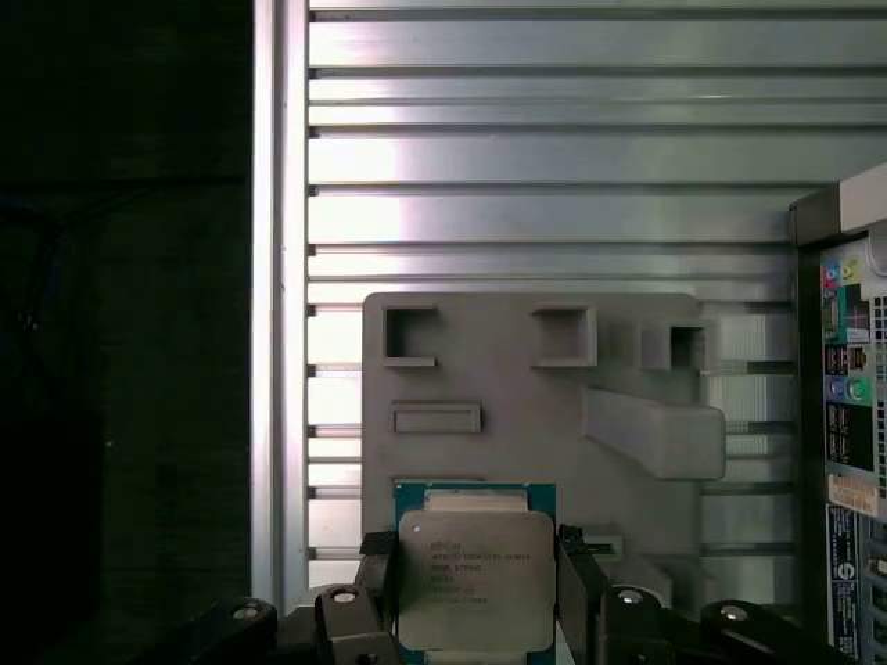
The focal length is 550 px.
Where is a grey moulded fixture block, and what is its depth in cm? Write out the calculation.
Location: (679, 442)
Endpoints: (648, 469), (658, 402)
Apparent size = √((658 − 648)² + (469 − 402)²) = 68 px
Physical size ≈ 2.7 cm
Distance from the camera = focal length × physical size ÷ apparent size = 550 × 2.7 ÷ 68 = 21.8 cm
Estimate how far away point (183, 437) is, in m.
1.18
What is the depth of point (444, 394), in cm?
35.3
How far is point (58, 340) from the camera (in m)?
1.19
